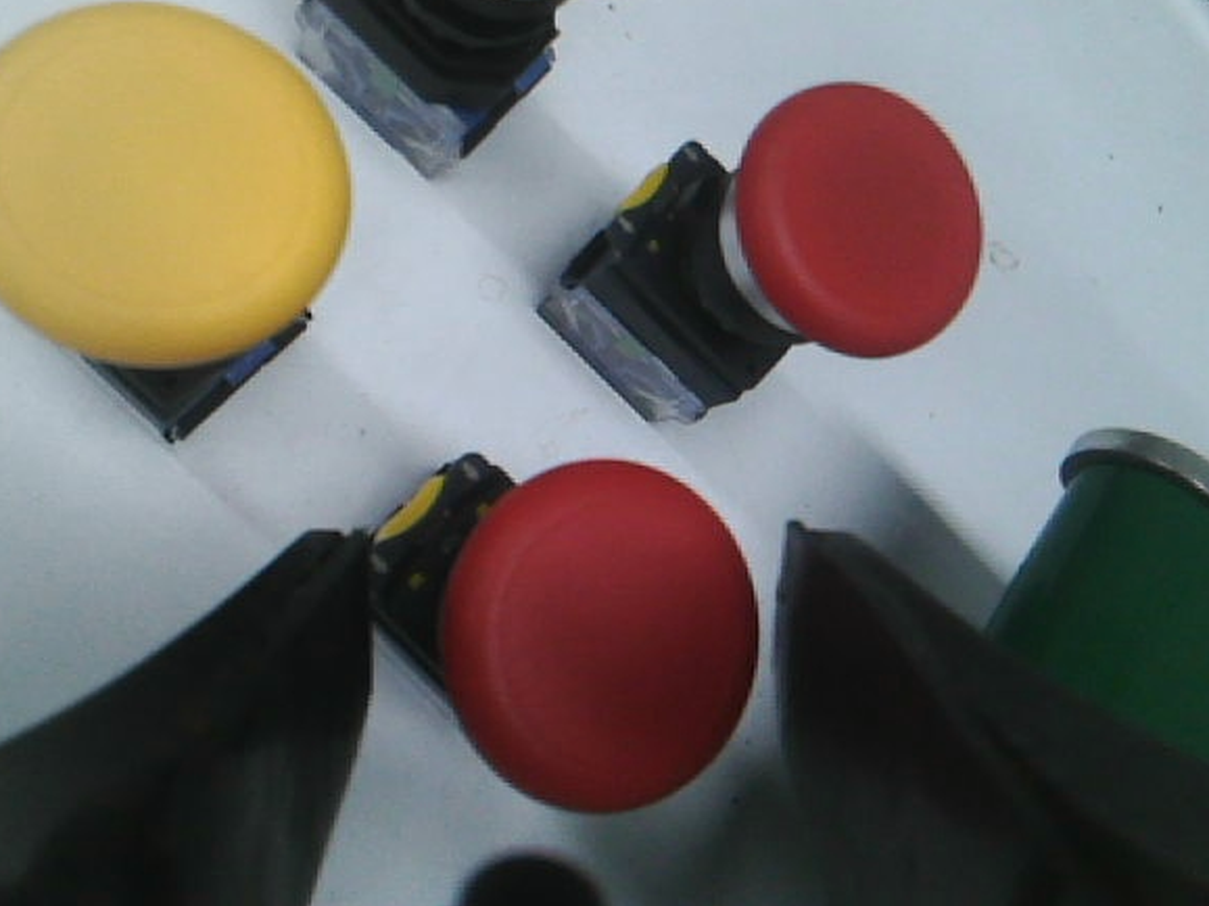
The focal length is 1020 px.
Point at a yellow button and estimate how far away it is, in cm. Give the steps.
Position in the image: (149, 182)
Opposite edges: (148, 5), (148, 366)
Apparent size = 366 - 5 = 361 px
Actual size: about 3.7 cm
Distance = focal length * actual size / apparent size = 1020 * 3.7 / 361 = 10.5 cm
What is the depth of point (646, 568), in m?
0.116
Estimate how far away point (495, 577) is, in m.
0.111
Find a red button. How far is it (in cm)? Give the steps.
Position in the image: (600, 604)
Opposite edges: (600, 462), (600, 811)
Apparent size = 811 - 462 = 349 px
Actual size: about 3.8 cm
Distance = focal length * actual size / apparent size = 1020 * 3.8 / 349 = 11.1 cm
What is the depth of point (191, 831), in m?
0.073
